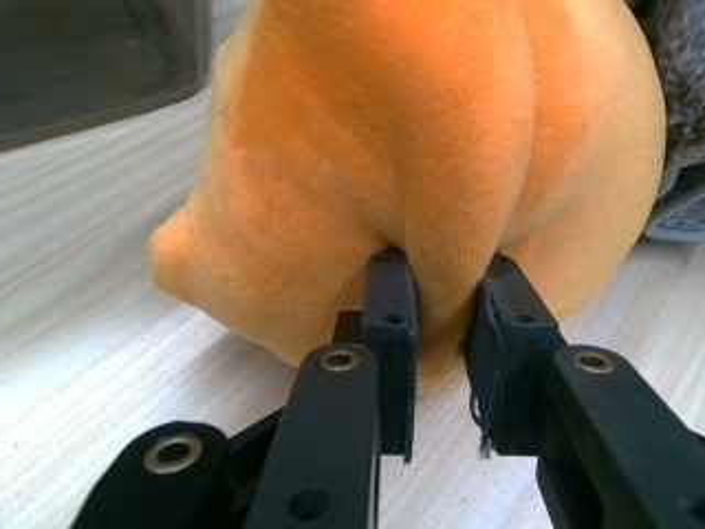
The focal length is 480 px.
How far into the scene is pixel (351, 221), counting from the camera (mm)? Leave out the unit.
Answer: 101
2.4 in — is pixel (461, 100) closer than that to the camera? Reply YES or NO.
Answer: NO
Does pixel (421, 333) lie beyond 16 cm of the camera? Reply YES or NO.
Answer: NO
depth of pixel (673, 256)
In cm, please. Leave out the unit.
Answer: 21.1
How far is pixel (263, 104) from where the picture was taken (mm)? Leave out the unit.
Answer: 98
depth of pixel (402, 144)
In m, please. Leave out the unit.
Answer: 0.088
